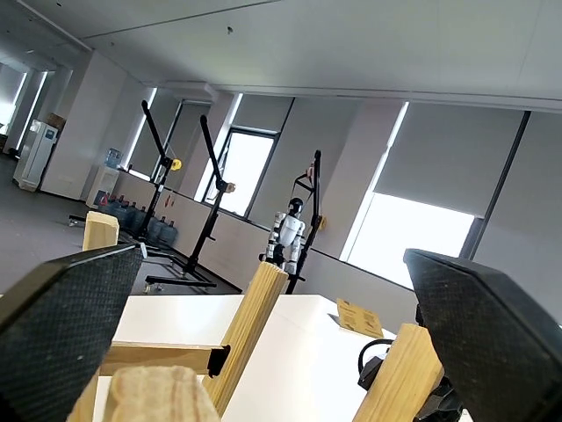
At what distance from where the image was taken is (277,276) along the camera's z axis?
0.231 m

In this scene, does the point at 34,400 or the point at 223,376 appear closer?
the point at 34,400

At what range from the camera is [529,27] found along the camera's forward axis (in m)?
1.422

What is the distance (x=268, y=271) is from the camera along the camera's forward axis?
9.25 inches

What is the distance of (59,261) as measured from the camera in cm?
6.3

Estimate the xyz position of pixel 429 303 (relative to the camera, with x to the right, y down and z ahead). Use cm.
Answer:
(4.6, 2.2, 8.2)

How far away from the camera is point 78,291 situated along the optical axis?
0.063 m

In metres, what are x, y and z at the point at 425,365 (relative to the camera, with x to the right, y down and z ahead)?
(0.100, 0.093, 0.185)

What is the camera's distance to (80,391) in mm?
64

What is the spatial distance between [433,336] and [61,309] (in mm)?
96

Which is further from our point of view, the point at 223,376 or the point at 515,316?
the point at 223,376

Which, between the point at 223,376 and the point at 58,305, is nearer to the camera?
the point at 58,305

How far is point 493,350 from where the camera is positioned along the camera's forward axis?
0.180 feet

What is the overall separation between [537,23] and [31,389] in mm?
2246

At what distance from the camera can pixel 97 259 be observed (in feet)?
0.237

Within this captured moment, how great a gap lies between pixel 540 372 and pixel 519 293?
0.018 metres

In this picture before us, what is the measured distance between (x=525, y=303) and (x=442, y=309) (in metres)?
0.023

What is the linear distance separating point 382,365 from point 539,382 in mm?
180

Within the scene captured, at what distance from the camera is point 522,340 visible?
4.8 centimetres

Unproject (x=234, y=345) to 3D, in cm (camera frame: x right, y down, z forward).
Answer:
(-4.0, 9.7, 22.7)

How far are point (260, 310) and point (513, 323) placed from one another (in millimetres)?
195
